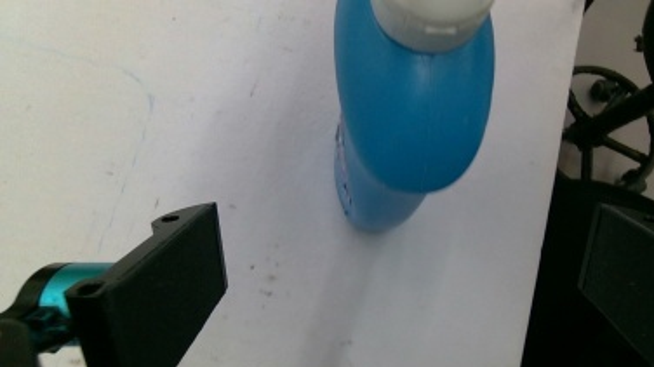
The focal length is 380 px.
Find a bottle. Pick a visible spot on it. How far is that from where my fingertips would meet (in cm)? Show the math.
Where the fingertips would meet: at (401, 233), depth ≈ 11.4 cm
Bottle: at (413, 44), depth ≈ 9.9 cm
Ahead = object depth − fingertip depth = 9.9 − 11.4 = -1.5 cm
Right of the fingertips ≈ 0.2 cm
Down from the fingertips ≈ -5.1 cm
Total distance = √(ahead² + right² + down²) = √((-1.5)² + 0.2² + (-5.1)²) = 5.3 cm
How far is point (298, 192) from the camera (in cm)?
27.0
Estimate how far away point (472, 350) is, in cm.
26.4
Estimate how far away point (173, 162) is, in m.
0.266
